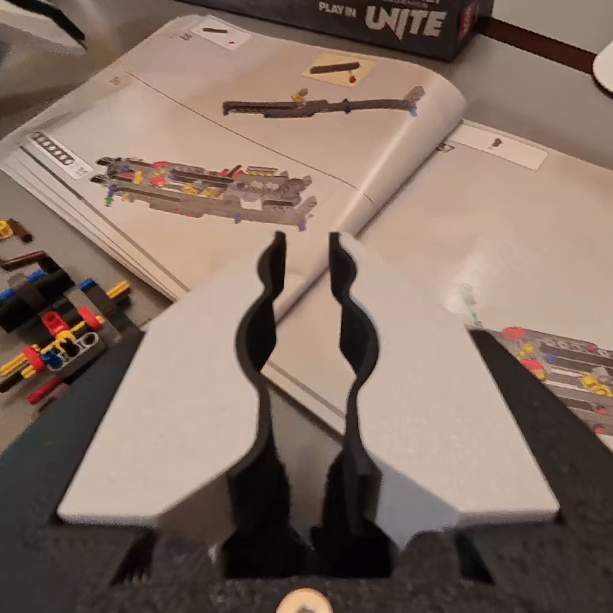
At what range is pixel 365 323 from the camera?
0.098m

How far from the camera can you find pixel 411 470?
2.72 inches

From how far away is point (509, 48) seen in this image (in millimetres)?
315

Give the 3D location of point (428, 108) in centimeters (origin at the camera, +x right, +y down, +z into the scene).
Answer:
(6.7, -10.8, 25.8)

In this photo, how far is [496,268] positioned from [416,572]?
19.3 centimetres

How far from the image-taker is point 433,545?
0.060 metres

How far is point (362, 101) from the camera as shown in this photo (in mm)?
274

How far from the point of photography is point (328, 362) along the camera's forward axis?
217mm

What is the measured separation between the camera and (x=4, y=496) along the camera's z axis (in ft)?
0.222

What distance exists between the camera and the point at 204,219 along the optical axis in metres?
0.265

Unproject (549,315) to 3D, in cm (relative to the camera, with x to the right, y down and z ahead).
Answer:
(10.8, 0.4, 21.2)

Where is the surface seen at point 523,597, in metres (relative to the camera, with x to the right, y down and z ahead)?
(0.025, 0.033, 0.056)

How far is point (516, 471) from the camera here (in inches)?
2.72
